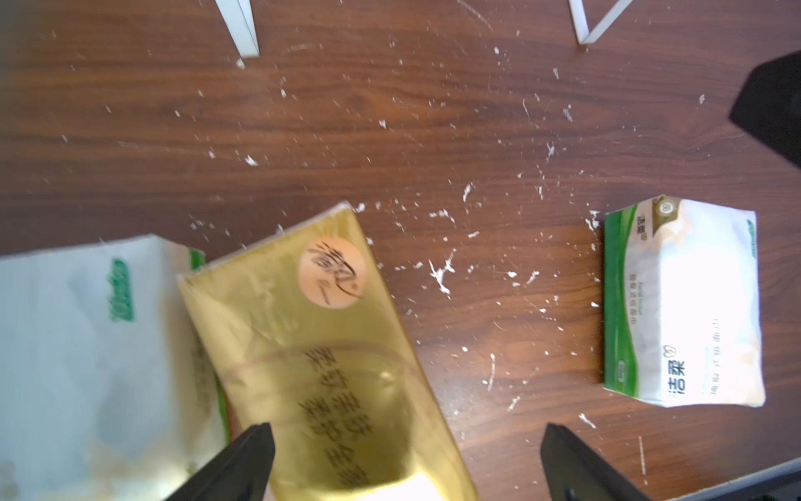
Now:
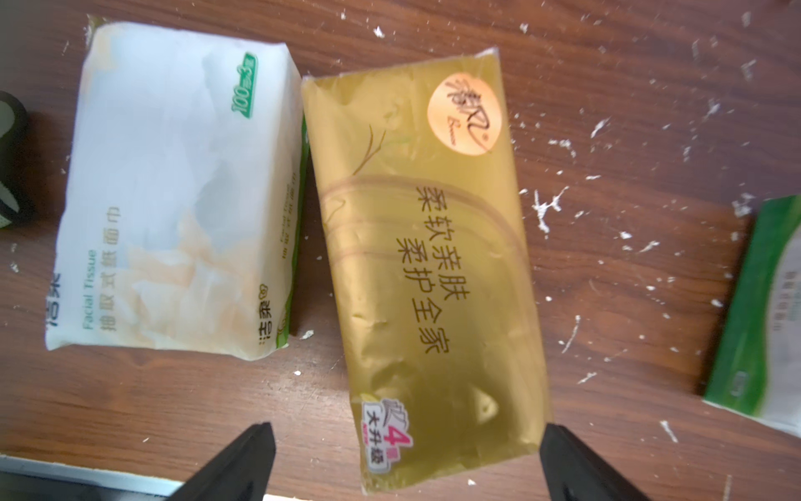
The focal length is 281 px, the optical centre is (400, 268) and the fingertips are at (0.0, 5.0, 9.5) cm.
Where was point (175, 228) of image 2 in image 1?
[80, 458]
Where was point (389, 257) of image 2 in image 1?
[296, 421]
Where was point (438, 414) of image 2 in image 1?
out of view
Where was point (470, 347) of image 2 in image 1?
[386, 471]
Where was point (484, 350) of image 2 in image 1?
[399, 468]
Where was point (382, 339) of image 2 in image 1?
[308, 492]
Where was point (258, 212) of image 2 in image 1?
[166, 403]
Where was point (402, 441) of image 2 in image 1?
out of view
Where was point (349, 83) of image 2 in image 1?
[221, 273]
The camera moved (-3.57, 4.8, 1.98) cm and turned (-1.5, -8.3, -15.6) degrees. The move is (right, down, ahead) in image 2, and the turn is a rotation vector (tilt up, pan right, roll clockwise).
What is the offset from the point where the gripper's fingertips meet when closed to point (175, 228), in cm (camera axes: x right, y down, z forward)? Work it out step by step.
Match in image 1: (80, 458)
Lens distortion: small, but non-square pixels can throw off triangulation
Depth ≈ 11.5 cm
Right of the camera = (x − centre x) × depth / focal length = (175 − 400) × 11.5 / 281 = -9.2 cm
Down from the camera = (y − centre y) × depth / focal length = (228 − 268) × 11.5 / 281 = -1.6 cm
From the fingertips = (right, down, depth) − fingertips = (-9.2, -1.6, 11.5) − (0.0, 5.0, 9.5) = (-9.2, -6.6, 2.0) cm
Between the fingers? no
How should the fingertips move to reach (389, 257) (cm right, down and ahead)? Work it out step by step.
Match in image 1: (296, 421)
Lens distortion: small, but non-square pixels can throw off triangulation
Depth ≈ 10.1 cm
Right of the camera = (x − centre x) × depth / focal length = (389 − 400) × 10.1 / 281 = -0.4 cm
Down from the camera = (y − centre y) × depth / focal length = (257 − 268) × 10.1 / 281 = -0.4 cm
From the fingertips = (right, down, depth) − fingertips = (-0.4, -0.4, 10.1) − (0.0, 5.0, 9.5) = (-0.4, -5.4, 0.6) cm
Between the fingers? no
